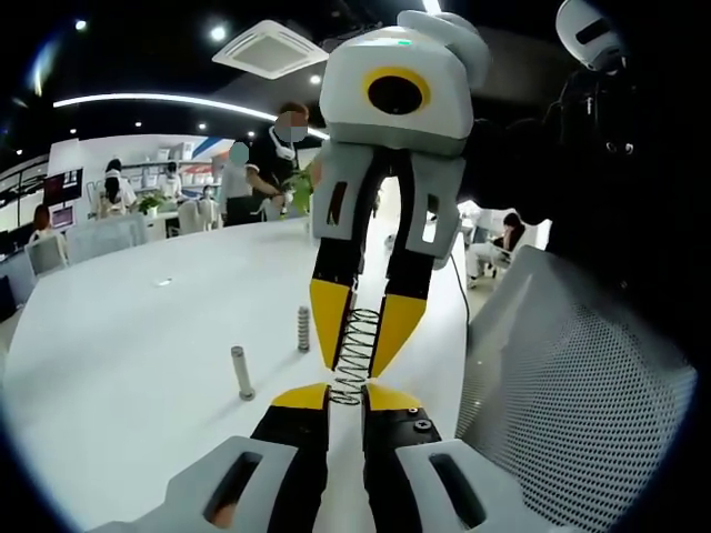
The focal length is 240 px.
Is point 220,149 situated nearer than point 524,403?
No

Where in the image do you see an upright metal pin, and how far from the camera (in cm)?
(240, 372), 18.0 cm

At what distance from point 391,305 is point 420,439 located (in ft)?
0.208

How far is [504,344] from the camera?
0.236 m

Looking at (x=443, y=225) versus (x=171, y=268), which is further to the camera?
(x=171, y=268)

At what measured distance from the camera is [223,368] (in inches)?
8.86

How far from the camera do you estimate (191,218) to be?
2.330 metres

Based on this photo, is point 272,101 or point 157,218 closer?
point 157,218

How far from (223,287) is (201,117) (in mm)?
4810

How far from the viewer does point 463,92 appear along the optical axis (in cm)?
7.2

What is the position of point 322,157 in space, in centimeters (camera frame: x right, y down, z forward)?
(-1.7, -7.0, 12.5)

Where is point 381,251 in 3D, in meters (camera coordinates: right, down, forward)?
(0.110, -0.092, 0.855)

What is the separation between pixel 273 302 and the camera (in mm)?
395

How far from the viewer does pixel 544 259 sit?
0.780ft

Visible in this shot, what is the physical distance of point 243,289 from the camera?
1.435 ft

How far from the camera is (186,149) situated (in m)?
3.244

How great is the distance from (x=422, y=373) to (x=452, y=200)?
8.26 inches

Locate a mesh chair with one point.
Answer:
(578, 379)

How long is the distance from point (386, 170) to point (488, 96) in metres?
4.336
